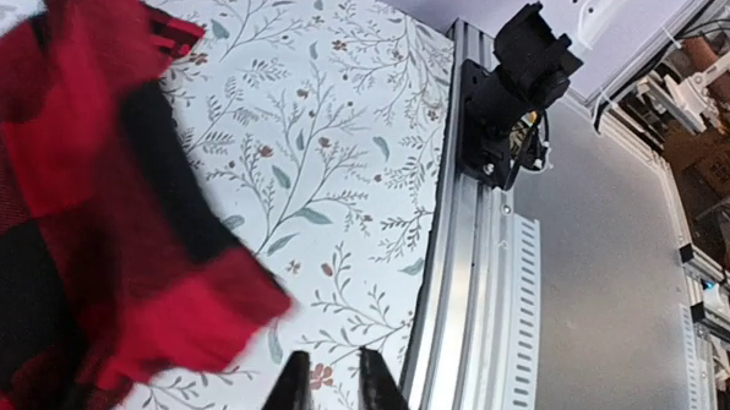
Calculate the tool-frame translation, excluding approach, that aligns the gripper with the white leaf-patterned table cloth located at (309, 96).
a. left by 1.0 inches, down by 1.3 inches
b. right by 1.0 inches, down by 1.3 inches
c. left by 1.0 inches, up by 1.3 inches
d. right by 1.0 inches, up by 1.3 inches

a

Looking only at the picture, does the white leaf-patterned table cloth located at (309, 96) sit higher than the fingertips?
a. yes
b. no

a

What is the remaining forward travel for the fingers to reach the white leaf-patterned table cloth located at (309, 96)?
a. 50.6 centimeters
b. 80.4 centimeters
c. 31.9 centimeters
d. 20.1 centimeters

c

